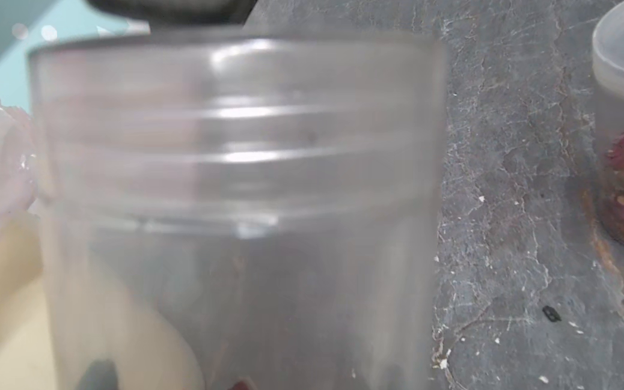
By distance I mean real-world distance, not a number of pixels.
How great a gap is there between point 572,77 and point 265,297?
35.3cm

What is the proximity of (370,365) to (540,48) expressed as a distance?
0.362 meters

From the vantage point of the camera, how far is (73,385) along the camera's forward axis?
60 mm

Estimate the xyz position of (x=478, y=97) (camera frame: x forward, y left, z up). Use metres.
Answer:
(0.361, -0.135, 0.079)

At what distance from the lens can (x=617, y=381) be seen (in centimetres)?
22.3

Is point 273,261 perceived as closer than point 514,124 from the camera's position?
Yes

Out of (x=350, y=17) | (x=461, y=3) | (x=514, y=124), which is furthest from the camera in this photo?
(x=350, y=17)

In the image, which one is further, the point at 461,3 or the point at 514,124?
the point at 461,3

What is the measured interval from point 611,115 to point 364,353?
0.181 meters

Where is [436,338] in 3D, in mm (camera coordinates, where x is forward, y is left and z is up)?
(264, -71, -79)

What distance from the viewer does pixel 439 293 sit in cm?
27.9

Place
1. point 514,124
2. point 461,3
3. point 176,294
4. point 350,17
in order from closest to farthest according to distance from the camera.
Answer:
point 176,294 < point 514,124 < point 461,3 < point 350,17

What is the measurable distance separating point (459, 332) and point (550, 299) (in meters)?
0.051

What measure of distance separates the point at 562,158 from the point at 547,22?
14.6 cm

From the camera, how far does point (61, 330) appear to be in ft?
0.191

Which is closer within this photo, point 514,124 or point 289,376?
point 289,376

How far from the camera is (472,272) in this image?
0.279 m

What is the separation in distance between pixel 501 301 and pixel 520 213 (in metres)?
0.059

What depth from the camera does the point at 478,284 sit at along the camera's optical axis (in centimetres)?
27.3

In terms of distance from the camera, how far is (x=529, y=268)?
10.51 inches

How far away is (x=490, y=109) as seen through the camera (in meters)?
0.348

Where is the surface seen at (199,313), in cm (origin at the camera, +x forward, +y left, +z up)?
(5.6, 1.6, -1.5)

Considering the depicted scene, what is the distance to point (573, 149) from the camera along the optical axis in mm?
299
